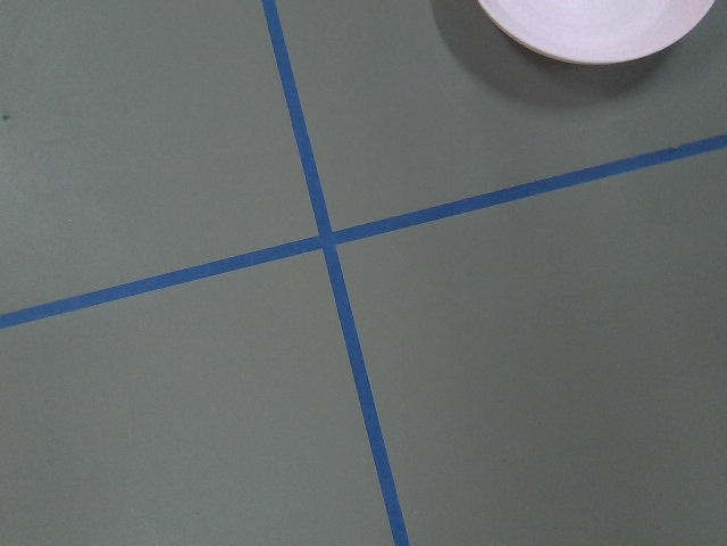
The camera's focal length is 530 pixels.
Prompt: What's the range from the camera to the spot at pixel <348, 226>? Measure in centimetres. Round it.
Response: 39 cm

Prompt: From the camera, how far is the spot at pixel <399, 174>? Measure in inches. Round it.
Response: 16 in

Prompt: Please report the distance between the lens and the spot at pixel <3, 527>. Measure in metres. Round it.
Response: 0.38 m

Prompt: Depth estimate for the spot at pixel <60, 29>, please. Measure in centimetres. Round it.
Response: 41 cm

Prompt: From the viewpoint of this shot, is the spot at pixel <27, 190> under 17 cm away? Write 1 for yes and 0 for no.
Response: 0

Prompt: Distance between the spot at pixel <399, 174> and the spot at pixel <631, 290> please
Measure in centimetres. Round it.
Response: 19 cm

